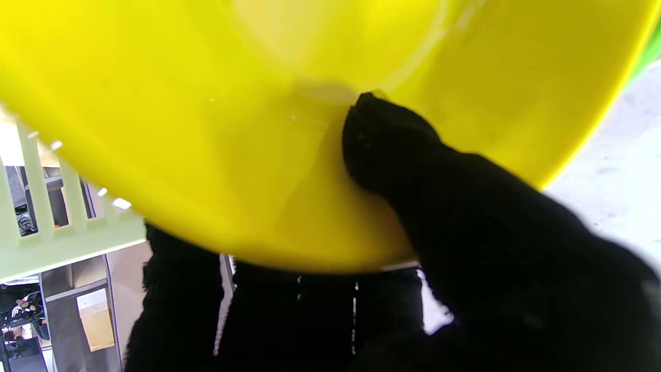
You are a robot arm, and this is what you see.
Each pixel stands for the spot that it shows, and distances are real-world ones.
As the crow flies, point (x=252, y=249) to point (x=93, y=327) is 61.4cm.
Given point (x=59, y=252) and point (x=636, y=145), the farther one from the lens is point (x=636, y=145).
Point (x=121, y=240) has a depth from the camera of 18.9cm.
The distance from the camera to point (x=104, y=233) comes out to 18.9cm.
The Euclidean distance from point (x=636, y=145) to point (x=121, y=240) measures 41.6cm.
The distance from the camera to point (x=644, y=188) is 23.7cm.
